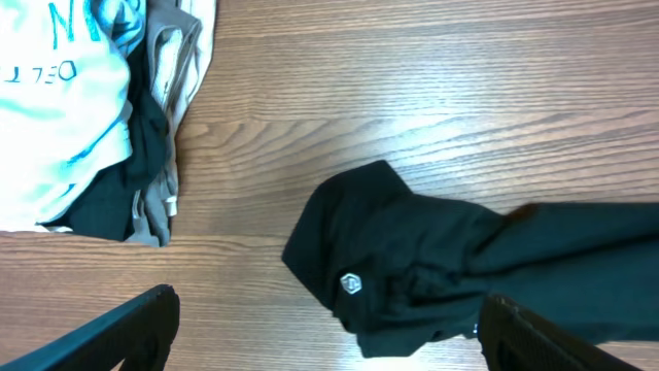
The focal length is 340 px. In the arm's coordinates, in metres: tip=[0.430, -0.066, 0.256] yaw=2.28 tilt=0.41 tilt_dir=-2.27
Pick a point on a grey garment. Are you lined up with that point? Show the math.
Grey garment: pixel (172, 26)
Spot straight below the gripper: (346, 207)
Error right in the picture ≈ -0.155 m
Error up in the picture ≈ 0.162 m
Picture right, in the arm's axes = (cos(yaw), sin(yaw)) = (cos(2.28), sin(2.28)) = (-0.651, 0.759)
Picture up, in the arm's axes = (-sin(yaw), cos(yaw)) = (-0.759, -0.651)
Move = error right * picture right + error up * picture up = -0.155 * (-0.651, 0.759) + 0.162 * (-0.759, -0.651) = (-0.022, -0.223) m
New position = tip + move = (0.430, -0.066) + (-0.022, -0.223) = (0.408, -0.289) m
Distance to move = sqrt((-0.022)^2 + (-0.223)^2) = 0.224 m
Lined up (within 0.02 m)? 0.224 >= 0.02, so no
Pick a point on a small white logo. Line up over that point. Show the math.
Small white logo: pixel (351, 281)
Spot straight below the gripper: (346, 207)
Error right in the picture ≈ 0.006 m
Error up in the picture ≈ -0.074 m
Picture right, in the arm's axes = (cos(yaw), sin(yaw)) = (cos(2.28), sin(2.28)) = (-0.651, 0.759)
Picture up, in the arm's axes = (-sin(yaw), cos(yaw)) = (-0.759, -0.651)
Move = error right * picture right + error up * picture up = 0.006 * (-0.651, 0.759) + (-0.074) * (-0.759, -0.651) = (0.052, 0.053) m
New position = tip + move = (0.430, -0.066) + (0.052, 0.053) = (0.482, -0.013) m
Distance to move = sqrt(0.052^2 + 0.053^2) = 0.074 m
Lined up already (within 0.02 m)? 0.074 >= 0.02, so no
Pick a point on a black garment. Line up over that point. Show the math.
Black garment: pixel (434, 251)
Spot straight below the gripper: (346, 207)
Error right in the picture ≈ 0.086 m
Error up in the picture ≈ -0.041 m
Picture right, in the arm's axes = (cos(yaw), sin(yaw)) = (cos(2.28), sin(2.28)) = (-0.651, 0.759)
Picture up, in the arm's axes = (-sin(yaw), cos(yaw)) = (-0.759, -0.651)
Move = error right * picture right + error up * picture up = 0.086 * (-0.651, 0.759) + (-0.041) * (-0.759, -0.651) = (-0.025, 0.092) m
New position = tip + move = (0.430, -0.066) + (-0.025, 0.092) = (0.405, 0.026) m
Distance to move = sqrt((-0.025)^2 + 0.092^2) = 0.095 m
Lined up already (within 0.02 m)? 0.095 >= 0.02, so no
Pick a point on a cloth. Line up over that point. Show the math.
Cloth: pixel (63, 116)
Spot straight below the gripper: (346, 207)
Error right in the picture ≈ -0.200 m
Error up in the picture ≈ 0.073 m
Picture right, in the arm's axes = (cos(yaw), sin(yaw)) = (cos(2.28), sin(2.28)) = (-0.651, 0.759)
Picture up, in the arm's axes = (-sin(yaw), cos(yaw)) = (-0.759, -0.651)
Move = error right * picture right + error up * picture up = -0.200 * (-0.651, 0.759) + 0.073 * (-0.759, -0.651) = (0.075, -0.199) m
New position = tip + move = (0.430, -0.066) + (0.075, -0.199) = (0.505, -0.265) m
Distance to move = sqrt(0.075^2 + (-0.199)^2) = 0.213 m
Lined up already (within 0.02 m)? 0.213 >= 0.02, so no
